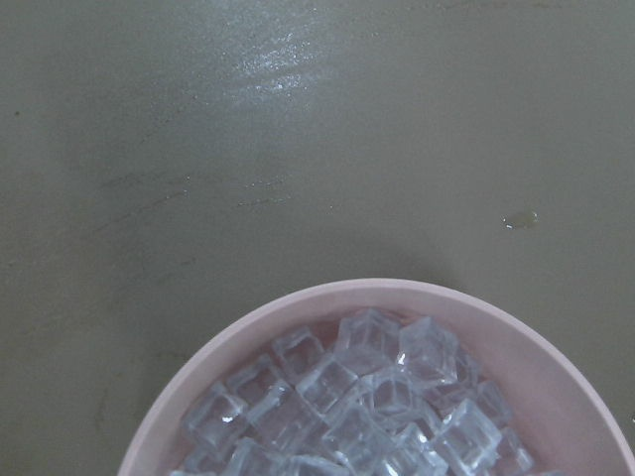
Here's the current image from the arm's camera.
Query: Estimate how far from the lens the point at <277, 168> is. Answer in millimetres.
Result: Its depth is about 287 millimetres.
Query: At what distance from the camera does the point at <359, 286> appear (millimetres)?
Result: Close to 182 millimetres.
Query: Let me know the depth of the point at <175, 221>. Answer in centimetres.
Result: 27.9 centimetres from the camera.
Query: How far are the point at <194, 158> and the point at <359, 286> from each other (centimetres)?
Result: roughly 15.6 centimetres
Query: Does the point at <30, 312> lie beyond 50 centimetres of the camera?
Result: No
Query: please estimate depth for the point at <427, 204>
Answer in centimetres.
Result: The depth is 28.8 centimetres.
